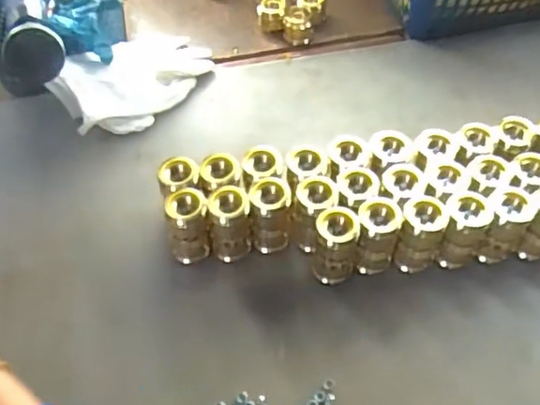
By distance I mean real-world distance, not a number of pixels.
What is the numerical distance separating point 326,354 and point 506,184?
184 mm

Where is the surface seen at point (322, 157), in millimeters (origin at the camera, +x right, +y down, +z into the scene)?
(41, -36, 471)

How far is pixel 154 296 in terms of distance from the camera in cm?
46.2

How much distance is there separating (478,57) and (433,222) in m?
0.249

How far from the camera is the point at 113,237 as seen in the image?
49.1cm

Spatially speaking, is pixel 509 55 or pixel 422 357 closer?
pixel 422 357

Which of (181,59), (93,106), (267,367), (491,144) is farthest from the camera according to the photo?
(181,59)

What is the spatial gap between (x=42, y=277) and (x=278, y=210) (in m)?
0.190

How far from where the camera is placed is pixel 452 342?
0.436 m

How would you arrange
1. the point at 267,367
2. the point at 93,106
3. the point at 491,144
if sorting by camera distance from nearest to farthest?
the point at 267,367, the point at 491,144, the point at 93,106

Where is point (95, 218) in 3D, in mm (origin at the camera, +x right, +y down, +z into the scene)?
(-146, 14, 499)

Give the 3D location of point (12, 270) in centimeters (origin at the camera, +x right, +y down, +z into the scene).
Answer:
(-20.0, 5.3, 46.1)

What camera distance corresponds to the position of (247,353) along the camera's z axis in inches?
17.12

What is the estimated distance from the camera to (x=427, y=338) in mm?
439

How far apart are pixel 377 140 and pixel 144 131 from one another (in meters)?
0.222

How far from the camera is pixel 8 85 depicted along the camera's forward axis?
2.003 ft

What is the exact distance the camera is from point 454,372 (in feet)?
1.389

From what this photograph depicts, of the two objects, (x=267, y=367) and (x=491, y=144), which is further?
(x=491, y=144)

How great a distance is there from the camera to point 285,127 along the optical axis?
1.863 ft

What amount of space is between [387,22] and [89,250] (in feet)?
1.318

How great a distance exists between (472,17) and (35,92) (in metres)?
0.450

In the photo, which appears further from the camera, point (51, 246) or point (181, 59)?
point (181, 59)

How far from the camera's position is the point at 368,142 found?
47.5 cm
